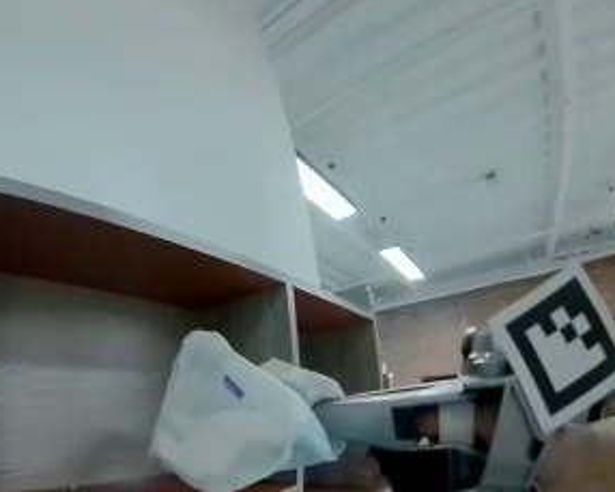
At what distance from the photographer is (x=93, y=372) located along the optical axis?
244 mm

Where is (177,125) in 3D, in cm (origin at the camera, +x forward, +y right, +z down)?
(51.5, -19.3, -20.6)

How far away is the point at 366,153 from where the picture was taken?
110.11 inches

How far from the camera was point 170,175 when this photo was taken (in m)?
0.454

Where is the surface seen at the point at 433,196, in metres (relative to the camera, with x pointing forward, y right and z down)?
(3.484, 1.223, -0.501)

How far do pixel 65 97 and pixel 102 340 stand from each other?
32.4 cm

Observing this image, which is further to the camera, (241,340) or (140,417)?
(241,340)

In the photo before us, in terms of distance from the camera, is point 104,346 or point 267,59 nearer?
point 104,346

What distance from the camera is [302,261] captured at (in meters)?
0.701

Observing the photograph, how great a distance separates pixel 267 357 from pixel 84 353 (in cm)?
18.9

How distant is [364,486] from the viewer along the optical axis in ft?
1.473

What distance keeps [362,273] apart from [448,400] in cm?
491.5

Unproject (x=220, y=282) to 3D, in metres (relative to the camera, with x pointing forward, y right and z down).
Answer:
(0.321, -0.084, 0.034)

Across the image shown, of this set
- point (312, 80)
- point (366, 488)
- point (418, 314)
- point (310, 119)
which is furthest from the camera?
point (418, 314)

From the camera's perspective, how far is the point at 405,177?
315.0 centimetres

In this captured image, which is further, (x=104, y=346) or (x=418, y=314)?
(x=418, y=314)

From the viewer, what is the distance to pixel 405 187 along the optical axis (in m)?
3.291

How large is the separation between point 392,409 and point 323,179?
2.114 meters

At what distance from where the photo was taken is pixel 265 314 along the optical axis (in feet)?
1.142

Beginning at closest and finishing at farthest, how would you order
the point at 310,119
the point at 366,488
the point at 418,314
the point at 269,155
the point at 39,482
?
the point at 39,482
the point at 366,488
the point at 269,155
the point at 310,119
the point at 418,314

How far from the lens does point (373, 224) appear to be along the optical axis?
3.860 m

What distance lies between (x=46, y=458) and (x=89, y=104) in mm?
441

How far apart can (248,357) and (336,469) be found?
1.002 ft
